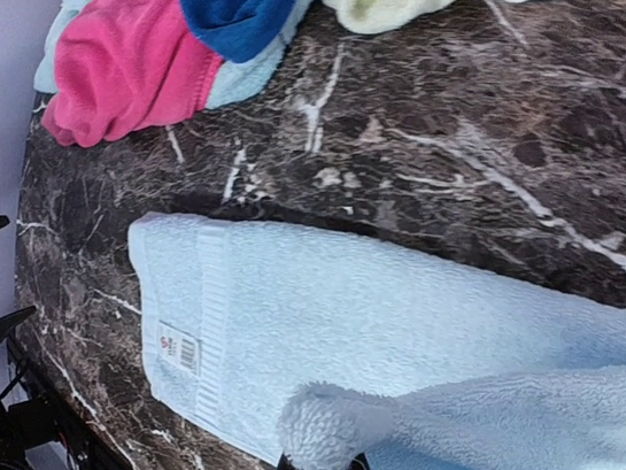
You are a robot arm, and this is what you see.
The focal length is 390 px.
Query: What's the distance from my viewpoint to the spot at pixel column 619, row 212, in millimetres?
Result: Around 147 millimetres
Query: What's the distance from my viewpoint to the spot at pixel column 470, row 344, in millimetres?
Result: Around 172 millimetres
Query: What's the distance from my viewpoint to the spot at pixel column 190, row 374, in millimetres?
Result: Around 270 millimetres
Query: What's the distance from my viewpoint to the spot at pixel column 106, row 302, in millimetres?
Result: Around 337 millimetres
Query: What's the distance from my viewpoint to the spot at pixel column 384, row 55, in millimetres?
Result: Around 204 millimetres
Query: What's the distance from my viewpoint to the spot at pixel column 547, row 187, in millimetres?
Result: Around 165 millimetres
